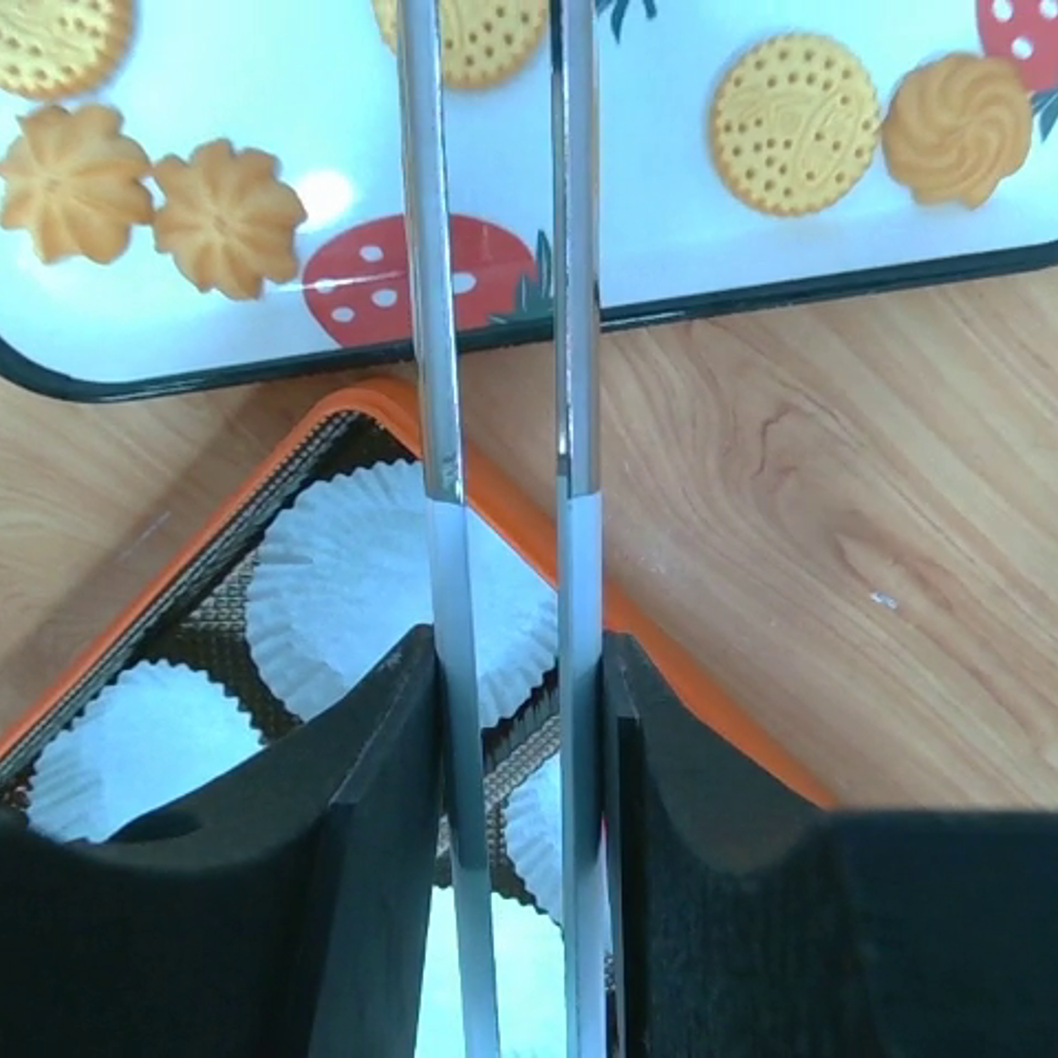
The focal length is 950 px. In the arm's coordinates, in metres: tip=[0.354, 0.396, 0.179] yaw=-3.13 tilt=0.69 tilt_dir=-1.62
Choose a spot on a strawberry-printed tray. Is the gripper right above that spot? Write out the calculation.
Strawberry-printed tray: at (272, 76)
Spot straight below the gripper: (523, 510)
Error right in the picture ≈ -0.070 m
Error up in the picture ≈ 0.123 m
Picture right, in the arm's axes = (cos(yaw), sin(yaw)) = (cos(-3.13), sin(-3.13)) = (-1.000, -0.012)
Picture up, in the arm's axes = (-sin(yaw), cos(yaw)) = (0.012, -1.000)
Move = error right × picture right + error up × picture up = -0.070 × (-1.000, -0.012) + 0.123 × (0.012, -1.000) = (0.071, -0.122) m
Target = tip + move = (0.354, 0.396) + (0.071, -0.122) = (0.425, 0.274) m
Length of the move = √(0.071² + (-0.122)²) = 0.141 m
Lined up (within 0.02 m)? 0.141 ≥ 0.02, so no
